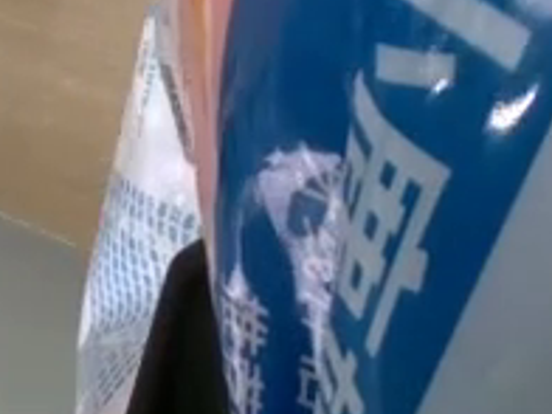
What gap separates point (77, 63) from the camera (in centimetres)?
50.7

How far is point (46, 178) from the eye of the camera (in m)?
0.51

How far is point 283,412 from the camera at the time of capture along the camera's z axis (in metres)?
0.07

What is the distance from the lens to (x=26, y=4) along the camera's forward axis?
52.9 centimetres
